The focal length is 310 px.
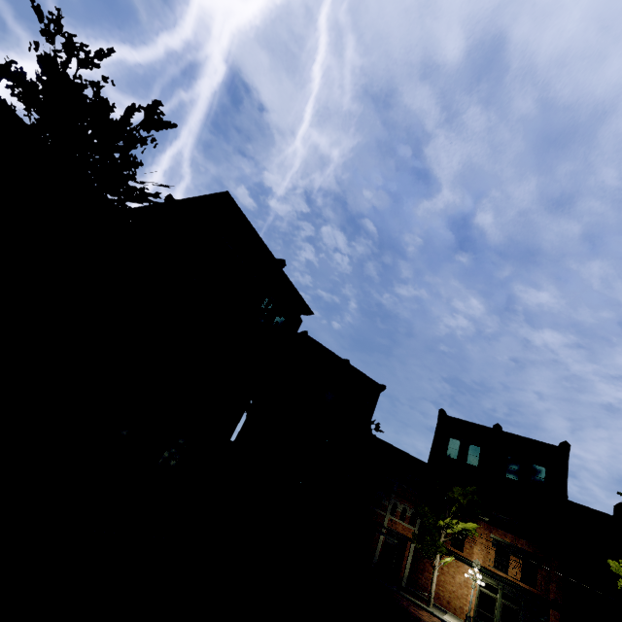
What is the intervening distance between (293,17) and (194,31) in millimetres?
24970

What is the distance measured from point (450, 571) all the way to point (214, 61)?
332ft

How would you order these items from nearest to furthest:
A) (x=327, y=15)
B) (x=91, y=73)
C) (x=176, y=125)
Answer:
1. (x=176, y=125)
2. (x=91, y=73)
3. (x=327, y=15)

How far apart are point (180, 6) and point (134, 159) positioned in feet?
287

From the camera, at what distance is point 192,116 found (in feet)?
253

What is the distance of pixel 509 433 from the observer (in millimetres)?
28922

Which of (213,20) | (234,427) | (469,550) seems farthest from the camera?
(213,20)

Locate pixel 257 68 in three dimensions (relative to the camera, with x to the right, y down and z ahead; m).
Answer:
(-13.78, -61.94, 79.44)

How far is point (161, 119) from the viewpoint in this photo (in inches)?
295

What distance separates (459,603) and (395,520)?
6.79 m

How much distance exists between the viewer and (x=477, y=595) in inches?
949

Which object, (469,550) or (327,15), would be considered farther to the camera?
(327,15)

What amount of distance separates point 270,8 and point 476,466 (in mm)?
101502

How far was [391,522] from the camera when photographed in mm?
26781

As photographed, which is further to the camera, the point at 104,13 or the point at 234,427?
the point at 104,13

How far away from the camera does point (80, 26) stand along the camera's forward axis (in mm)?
60688

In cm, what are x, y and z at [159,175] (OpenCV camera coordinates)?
(-3769, -3381, 7756)

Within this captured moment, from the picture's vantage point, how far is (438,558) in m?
24.3

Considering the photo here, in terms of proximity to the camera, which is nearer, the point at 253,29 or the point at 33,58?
the point at 33,58

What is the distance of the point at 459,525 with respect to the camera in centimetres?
2388

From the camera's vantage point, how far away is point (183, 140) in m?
77.9

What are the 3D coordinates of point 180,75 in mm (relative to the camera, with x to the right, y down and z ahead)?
(-30525, -55036, 72625)

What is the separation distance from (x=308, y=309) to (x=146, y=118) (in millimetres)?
18779
